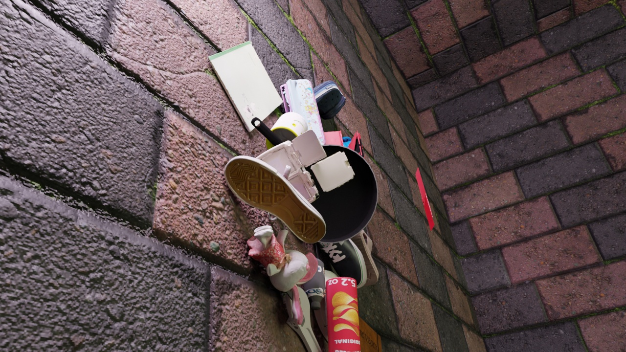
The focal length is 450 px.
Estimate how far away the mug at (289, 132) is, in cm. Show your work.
Endpoints: (266, 145), (305, 120)
Real size ≈ 11.3 cm
Size in the image = sqrt((305 - 266)^2 + (145 - 120)^2) = 46 px
Depth = focal length * real size / size in the image = 450 * 11.3 / 46 = 110.5 cm
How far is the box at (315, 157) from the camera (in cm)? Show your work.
Endpoints: (256, 157), (354, 174)
Real size ≈ 20.5 cm
Size in the image = sqrt((354 - 256)^2 + (174 - 157)^2) = 99 px
Depth = focal length * real size / size in the image = 450 * 20.5 / 99 = 93.2 cm
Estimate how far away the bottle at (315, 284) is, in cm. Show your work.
Endpoints: (316, 258), (316, 309)
Real size ≈ 11.1 cm
Size in the image = 309 - 258 = 51 px
Depth = focal length * real size / size in the image = 450 * 11.1 / 51 = 97.9 cm
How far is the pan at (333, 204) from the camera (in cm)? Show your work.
Endpoints: (256, 117), (331, 241)
Real size ≈ 33.0 cm
Size in the image = sqrt((331 - 256)^2 + (241 - 117)^2) = 145 px
Depth = focal length * real size / size in the image = 450 * 33.0 / 145 = 102.4 cm
